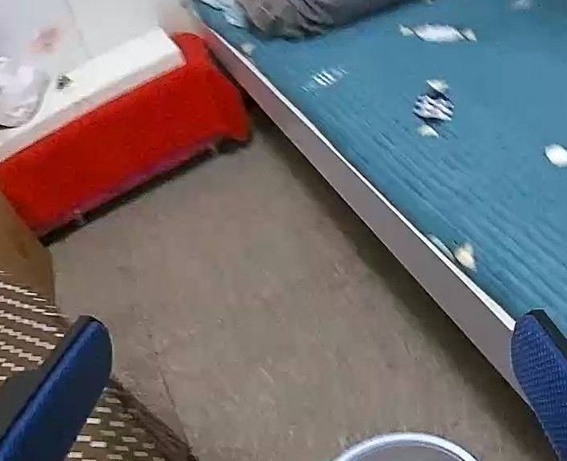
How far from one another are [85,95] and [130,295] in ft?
1.926

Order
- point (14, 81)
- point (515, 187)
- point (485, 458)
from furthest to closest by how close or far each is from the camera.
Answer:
point (14, 81) > point (485, 458) > point (515, 187)

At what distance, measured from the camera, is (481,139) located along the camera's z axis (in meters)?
0.736

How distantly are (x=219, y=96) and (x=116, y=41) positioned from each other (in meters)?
0.461

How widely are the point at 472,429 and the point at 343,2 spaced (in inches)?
37.74

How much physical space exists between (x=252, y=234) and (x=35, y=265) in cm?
65.1

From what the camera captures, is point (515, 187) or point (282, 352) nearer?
point (515, 187)

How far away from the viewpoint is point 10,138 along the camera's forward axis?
129.6 centimetres

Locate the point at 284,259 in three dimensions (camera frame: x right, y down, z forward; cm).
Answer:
(0.2, 7.3, 125.2)

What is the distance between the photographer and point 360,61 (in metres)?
0.992

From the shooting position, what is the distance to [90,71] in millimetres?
1466

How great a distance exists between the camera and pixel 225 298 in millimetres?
1217

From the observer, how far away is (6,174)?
4.222 feet

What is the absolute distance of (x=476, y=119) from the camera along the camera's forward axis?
30.43 inches

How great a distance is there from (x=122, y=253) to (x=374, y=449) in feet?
3.324

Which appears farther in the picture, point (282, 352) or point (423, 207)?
point (282, 352)

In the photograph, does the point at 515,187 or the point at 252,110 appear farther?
the point at 252,110

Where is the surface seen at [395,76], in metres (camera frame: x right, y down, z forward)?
(0.219, -0.300, 0.924)

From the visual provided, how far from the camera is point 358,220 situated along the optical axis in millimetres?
1271

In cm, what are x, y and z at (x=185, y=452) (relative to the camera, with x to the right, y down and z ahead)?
(-10.3, 23.3, 47.8)

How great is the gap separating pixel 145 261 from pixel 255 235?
32.6 centimetres

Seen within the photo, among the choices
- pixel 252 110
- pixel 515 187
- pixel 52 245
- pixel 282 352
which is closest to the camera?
pixel 515 187

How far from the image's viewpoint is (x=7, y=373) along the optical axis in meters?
0.297
